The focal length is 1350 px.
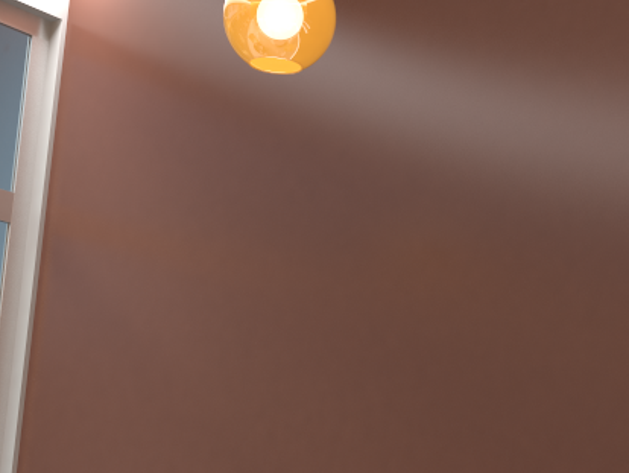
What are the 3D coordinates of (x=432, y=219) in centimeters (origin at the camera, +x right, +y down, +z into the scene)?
(44, -6, 500)

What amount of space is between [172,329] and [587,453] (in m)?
2.10

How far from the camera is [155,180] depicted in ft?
19.7

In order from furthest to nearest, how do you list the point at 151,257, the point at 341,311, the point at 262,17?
the point at 151,257 → the point at 341,311 → the point at 262,17

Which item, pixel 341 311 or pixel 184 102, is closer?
pixel 341 311

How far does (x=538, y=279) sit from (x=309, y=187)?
1199 millimetres

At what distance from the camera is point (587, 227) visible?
4509 millimetres

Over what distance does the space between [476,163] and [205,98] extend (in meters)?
1.50

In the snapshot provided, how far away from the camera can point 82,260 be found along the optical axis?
621 centimetres

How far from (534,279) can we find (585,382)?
0.43m

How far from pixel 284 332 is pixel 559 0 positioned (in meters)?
1.68

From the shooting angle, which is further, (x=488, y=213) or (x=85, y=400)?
(x=85, y=400)

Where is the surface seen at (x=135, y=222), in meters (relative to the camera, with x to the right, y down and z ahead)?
(-0.78, -0.06, 6.04)

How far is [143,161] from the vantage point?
6.09 meters

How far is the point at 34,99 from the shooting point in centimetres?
651

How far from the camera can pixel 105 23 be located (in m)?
6.42

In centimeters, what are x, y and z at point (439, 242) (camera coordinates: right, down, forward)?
(46, 2, 496)

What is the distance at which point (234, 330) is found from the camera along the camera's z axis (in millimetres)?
5555

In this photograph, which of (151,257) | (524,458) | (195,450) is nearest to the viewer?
(524,458)

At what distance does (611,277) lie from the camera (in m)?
4.40

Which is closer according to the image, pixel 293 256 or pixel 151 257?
pixel 293 256

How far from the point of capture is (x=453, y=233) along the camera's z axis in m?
4.92

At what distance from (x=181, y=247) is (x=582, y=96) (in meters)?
1.99
